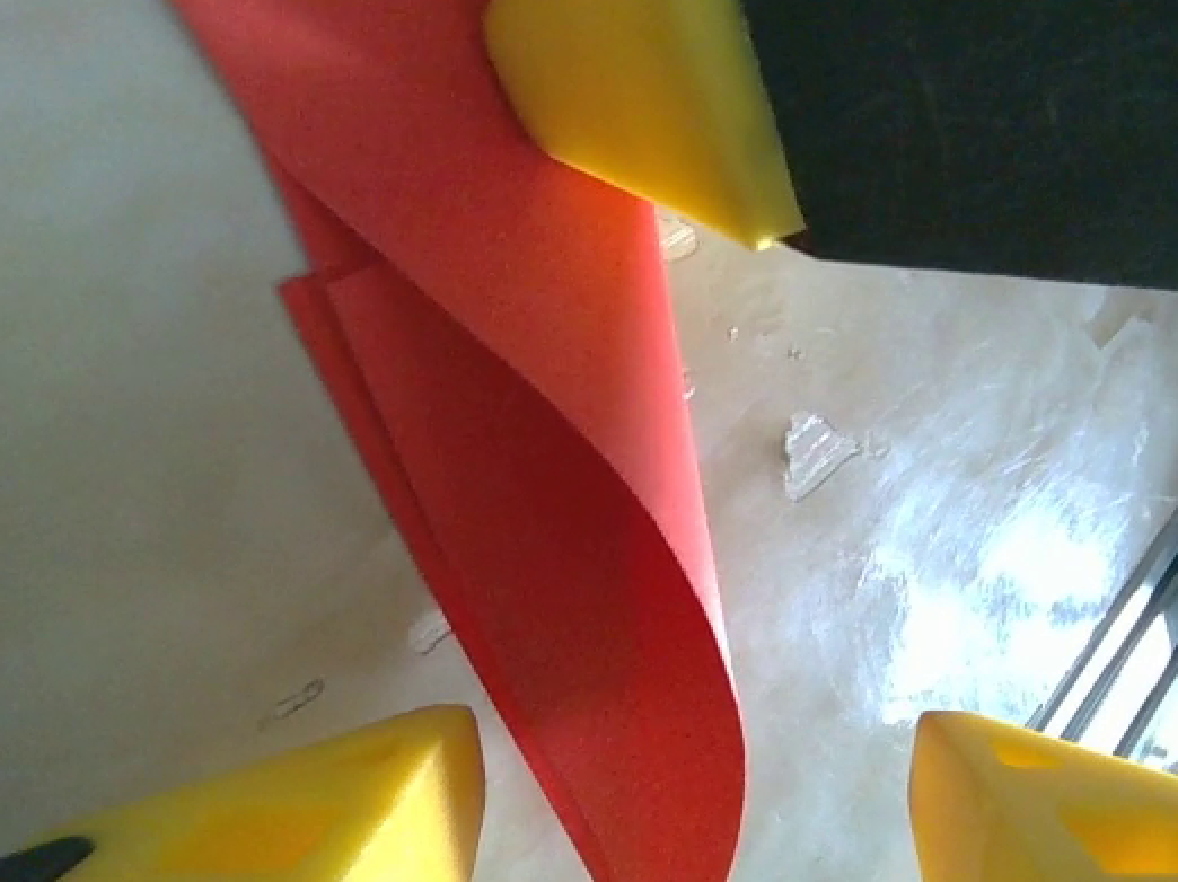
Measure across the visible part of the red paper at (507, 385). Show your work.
True size ≈ 3.8 cm
Opposite edges: (360, 446), (671, 319)
Size in the image = sqrt((671 - 360)^2 + (446 - 319)^2) = 336 px
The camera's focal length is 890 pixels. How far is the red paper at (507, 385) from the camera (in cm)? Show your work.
Distance = focal length * true size / size in the image = 890 * 3.8 / 336 = 10.1 cm
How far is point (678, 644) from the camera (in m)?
0.111
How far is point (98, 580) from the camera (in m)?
0.078
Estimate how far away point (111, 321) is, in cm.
7.6
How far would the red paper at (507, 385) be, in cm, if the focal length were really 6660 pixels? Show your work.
Distance = focal length * true size / size in the image = 6660 * 3.8 / 336 = 75.3 cm
